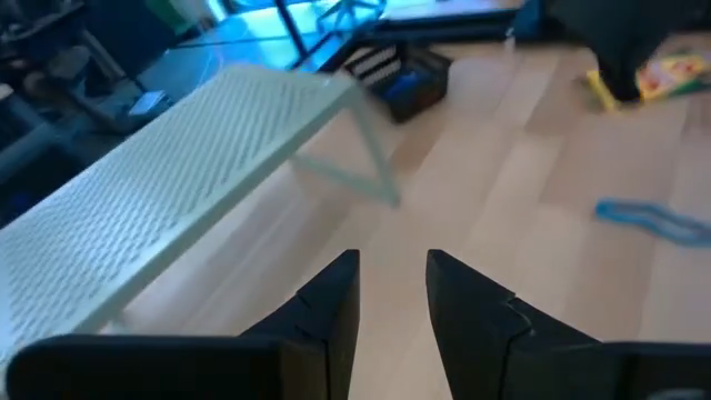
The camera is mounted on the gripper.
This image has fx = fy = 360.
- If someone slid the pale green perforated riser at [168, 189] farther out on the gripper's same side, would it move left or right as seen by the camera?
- Left.
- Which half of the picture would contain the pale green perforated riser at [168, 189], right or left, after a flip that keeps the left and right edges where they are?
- Left.
